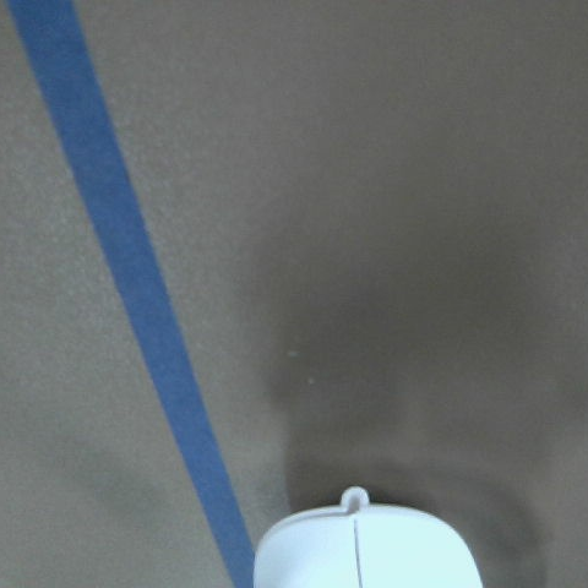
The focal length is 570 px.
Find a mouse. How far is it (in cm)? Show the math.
Position in the image: (355, 544)
Opposite edges: (263, 537), (461, 537)
Apparent span = 461 - 263 = 198 px
True span ≈ 4.6 cm
Distance from the camera = focal length × true span / apparent span = 570 × 4.6 / 198 = 13.2 cm
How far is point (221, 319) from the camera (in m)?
0.117
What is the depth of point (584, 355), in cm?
11.4
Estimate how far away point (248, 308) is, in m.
0.114
